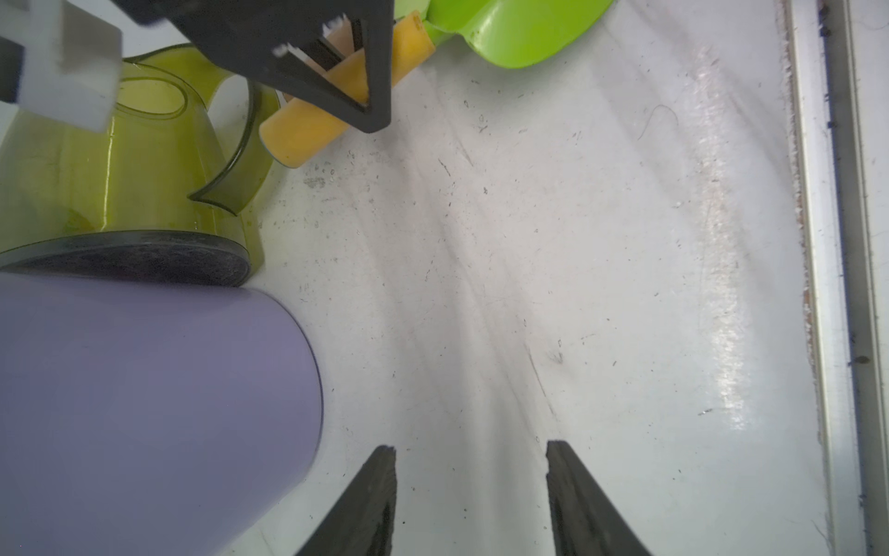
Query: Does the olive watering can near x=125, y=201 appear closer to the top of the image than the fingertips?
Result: Yes.
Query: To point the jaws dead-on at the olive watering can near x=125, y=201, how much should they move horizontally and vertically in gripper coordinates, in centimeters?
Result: Left 18 cm; up 5 cm.
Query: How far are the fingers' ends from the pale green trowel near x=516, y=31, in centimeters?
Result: 18 cm.
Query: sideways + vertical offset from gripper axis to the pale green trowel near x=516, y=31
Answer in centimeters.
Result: Right 3 cm; up 12 cm.
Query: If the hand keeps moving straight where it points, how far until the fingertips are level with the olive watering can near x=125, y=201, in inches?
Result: 4 in.
